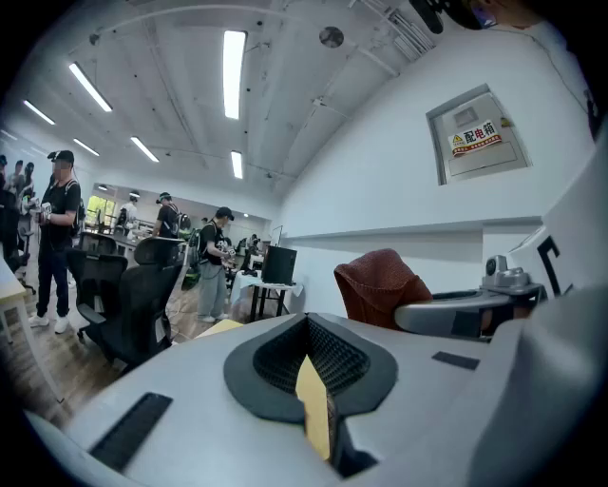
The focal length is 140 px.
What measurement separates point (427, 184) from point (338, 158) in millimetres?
1374

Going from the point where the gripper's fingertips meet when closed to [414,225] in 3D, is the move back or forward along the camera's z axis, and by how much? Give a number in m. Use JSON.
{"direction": "forward", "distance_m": 0.565}

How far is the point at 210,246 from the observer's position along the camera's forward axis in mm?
1550

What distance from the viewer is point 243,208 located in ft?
15.609

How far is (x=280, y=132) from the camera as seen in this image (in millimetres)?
2407

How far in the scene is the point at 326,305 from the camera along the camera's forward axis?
1.515m

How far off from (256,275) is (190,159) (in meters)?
4.800

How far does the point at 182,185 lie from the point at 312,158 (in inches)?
175.72

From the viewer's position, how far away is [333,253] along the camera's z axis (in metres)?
1.649

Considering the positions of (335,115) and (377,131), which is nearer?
(377,131)

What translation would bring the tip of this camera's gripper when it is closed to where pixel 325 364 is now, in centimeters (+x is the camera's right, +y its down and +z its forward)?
(0.6, 3.2, -2.8)

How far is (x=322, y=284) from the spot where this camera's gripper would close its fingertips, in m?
1.675

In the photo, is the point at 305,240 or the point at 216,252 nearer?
the point at 216,252

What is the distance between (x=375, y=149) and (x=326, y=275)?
141.7 cm

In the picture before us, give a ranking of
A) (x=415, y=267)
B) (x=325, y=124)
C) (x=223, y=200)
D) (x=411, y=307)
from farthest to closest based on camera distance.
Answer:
(x=223, y=200), (x=325, y=124), (x=415, y=267), (x=411, y=307)

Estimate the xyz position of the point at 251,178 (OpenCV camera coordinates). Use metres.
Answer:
(-1.850, -2.168, 4.452)

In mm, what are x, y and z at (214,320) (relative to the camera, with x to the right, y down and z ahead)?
(-1320, 1121, 1714)

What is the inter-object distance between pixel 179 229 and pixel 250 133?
2.357 metres

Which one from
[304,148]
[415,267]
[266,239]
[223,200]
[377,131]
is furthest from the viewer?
[266,239]

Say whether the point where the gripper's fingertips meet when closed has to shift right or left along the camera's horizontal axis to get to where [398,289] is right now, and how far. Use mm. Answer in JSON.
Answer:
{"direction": "right", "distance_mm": 78}

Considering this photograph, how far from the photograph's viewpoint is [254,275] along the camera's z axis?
2.018m

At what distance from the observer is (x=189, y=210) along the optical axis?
423.6 centimetres

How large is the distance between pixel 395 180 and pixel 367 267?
1.003 meters

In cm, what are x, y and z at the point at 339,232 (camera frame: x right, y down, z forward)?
(32.4, -9.4, 136.0)

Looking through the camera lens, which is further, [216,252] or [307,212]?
[307,212]

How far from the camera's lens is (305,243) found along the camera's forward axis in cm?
251.9

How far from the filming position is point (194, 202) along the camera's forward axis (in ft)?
13.967
